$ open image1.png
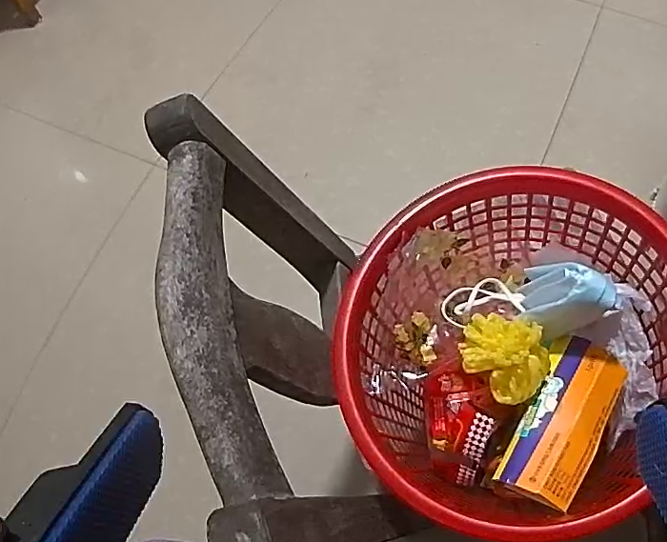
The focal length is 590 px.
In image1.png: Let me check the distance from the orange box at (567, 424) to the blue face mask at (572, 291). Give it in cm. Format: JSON {"result_cm": 6.9}
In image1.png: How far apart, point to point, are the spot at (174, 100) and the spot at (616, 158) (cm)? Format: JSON {"result_cm": 66.8}
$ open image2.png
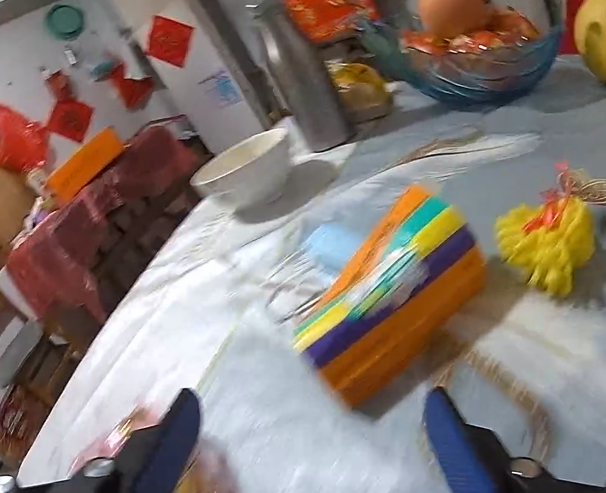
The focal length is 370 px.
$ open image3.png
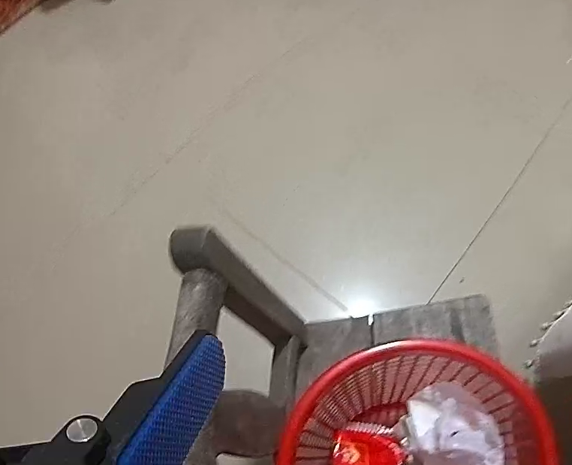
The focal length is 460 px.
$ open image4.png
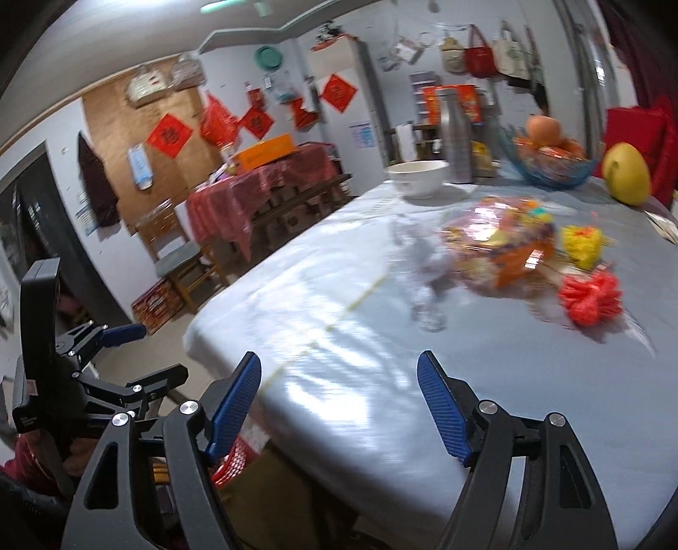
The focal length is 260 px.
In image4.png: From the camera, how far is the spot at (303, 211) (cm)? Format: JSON {"result_cm": 218.6}
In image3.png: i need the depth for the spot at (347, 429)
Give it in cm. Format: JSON {"result_cm": 38.2}
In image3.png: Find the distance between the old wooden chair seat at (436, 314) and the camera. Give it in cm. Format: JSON {"result_cm": 50.1}
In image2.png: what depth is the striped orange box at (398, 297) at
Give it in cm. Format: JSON {"result_cm": 15.2}
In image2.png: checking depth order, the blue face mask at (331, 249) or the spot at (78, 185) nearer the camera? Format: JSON {"result": "blue face mask at (331, 249)"}
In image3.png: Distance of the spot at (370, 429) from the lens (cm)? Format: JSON {"result_cm": 38.0}
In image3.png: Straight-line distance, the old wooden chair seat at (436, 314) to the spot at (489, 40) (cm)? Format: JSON {"result_cm": 85.6}
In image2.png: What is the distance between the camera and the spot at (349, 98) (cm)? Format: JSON {"result_cm": 43.7}
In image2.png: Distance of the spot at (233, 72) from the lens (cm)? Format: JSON {"result_cm": 211.5}
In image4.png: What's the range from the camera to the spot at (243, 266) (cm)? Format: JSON {"result_cm": 206.1}
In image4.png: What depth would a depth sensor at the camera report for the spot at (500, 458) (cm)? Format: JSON {"result_cm": 4.9}
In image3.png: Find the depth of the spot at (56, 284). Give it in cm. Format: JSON {"result_cm": 83.6}
